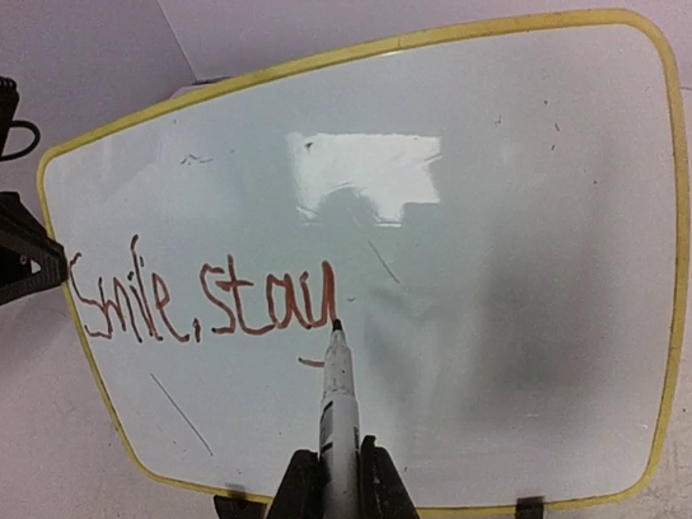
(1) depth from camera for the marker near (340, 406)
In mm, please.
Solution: The distance from the camera to the marker near (340, 406) comes out to 106 millimetres.
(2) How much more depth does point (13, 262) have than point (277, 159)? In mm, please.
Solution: How much farther point (13, 262) is than point (277, 159) from the camera: 60 millimetres.
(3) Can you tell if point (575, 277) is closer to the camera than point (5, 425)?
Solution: yes
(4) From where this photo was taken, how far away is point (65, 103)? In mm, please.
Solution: The scene depth at point (65, 103) is 561 millimetres.
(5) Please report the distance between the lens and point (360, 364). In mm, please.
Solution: The distance from the camera to point (360, 364) is 176 millimetres.
